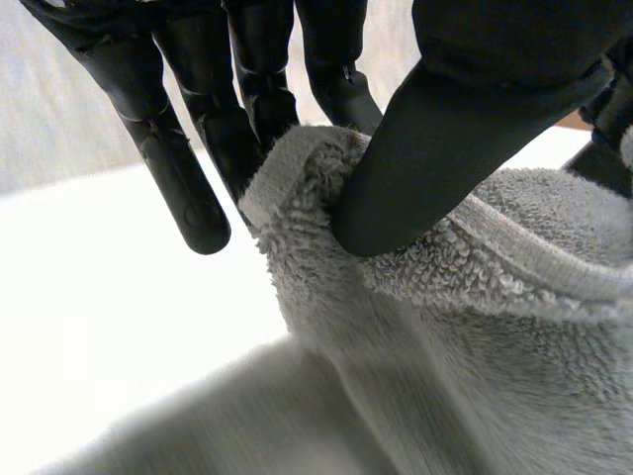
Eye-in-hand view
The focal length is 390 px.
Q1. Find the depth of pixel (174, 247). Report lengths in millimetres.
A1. 525 millimetres

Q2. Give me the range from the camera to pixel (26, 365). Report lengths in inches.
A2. 14.3 inches

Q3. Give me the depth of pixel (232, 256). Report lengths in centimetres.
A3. 51.2 centimetres

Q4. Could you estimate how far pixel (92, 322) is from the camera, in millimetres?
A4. 412 millimetres

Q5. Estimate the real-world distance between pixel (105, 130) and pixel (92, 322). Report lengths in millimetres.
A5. 348 millimetres

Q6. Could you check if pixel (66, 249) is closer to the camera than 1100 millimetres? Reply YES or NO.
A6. YES

